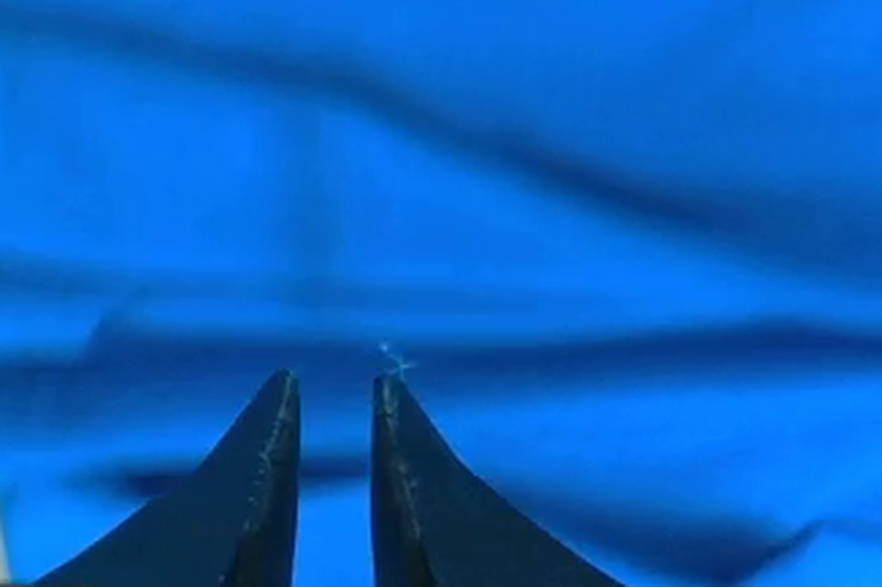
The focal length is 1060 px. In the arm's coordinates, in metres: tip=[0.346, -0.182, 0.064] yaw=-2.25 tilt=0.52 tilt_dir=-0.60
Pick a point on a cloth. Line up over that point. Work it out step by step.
Cloth: pixel (734, 158)
Spot straight below the gripper: (345, 301)
Offset right in the image ~ 0.067 m
Offset up in the image ~ 0.026 m
Image right, in the arm's axes = (cos(yaw), sin(yaw)) = (cos(-2.25), sin(-2.25)) = (-0.628, -0.778)
Image up, in the arm's axes = (-sin(yaw), cos(yaw)) = (0.778, -0.628)
Move = offset right * image right + offset up * image up = 0.067 * (-0.628, -0.778) + 0.026 * (0.778, -0.628) = (-0.022, -0.068) m
Target = tip + move = (0.346, -0.182) + (-0.022, -0.068) = (0.324, -0.250) m
Distance to move = sqrt((-0.022)**2 + (-0.068)**2) = 0.071 m
Lined up before moving (within 0.02 m)? 0.071 >= 0.02, so no
